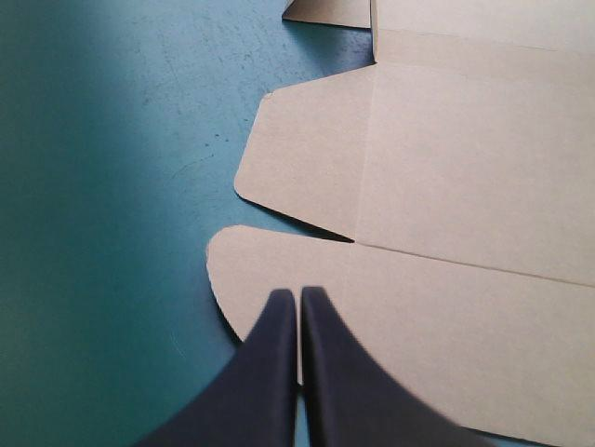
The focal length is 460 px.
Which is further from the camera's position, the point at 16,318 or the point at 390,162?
the point at 390,162

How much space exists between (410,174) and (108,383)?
251mm

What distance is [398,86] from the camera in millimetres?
428

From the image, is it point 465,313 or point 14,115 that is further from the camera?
point 14,115

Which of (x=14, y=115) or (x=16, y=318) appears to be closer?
(x=16, y=318)

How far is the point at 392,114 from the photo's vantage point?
404mm

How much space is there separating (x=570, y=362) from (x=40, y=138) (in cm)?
41.1

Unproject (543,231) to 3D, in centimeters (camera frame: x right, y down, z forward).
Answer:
(17.6, 2.2, 32.7)

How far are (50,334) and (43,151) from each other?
0.529 ft

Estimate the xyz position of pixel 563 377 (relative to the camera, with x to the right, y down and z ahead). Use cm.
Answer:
(15.3, 10.1, 26.4)

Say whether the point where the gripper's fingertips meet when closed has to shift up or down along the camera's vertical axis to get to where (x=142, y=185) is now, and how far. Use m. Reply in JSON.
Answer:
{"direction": "up", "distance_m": 0.043}

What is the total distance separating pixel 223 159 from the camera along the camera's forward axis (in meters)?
0.369

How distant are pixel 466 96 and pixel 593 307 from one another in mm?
208

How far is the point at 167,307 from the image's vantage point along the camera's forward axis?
29.0 centimetres

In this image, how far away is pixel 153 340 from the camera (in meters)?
0.277

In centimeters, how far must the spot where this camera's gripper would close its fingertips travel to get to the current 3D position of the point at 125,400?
18.3

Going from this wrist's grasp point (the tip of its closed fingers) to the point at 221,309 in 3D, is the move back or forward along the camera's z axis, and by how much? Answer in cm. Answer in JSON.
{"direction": "forward", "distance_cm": 16.8}

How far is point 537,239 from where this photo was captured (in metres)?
0.322

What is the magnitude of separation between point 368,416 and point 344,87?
388mm

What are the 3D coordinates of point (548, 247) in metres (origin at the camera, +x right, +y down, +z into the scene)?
(0.174, 0.032, 0.319)

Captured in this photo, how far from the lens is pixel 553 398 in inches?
10.12

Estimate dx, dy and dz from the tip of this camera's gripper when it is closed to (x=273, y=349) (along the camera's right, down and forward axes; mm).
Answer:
(-5, -4, -34)

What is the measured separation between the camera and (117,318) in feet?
0.937

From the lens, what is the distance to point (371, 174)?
0.360 m
